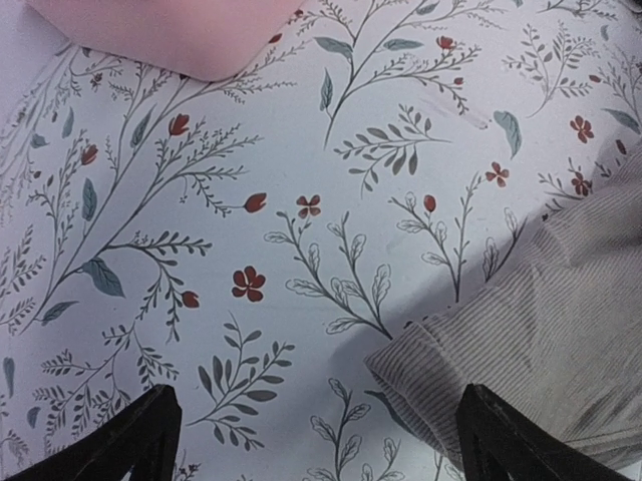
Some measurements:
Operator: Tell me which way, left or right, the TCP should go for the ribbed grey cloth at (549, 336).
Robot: right
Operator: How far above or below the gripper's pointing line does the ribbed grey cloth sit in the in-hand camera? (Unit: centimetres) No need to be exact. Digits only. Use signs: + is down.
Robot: -1
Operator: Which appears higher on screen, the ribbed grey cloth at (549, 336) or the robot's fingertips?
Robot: the ribbed grey cloth at (549, 336)
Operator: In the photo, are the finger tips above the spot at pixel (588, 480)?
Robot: yes
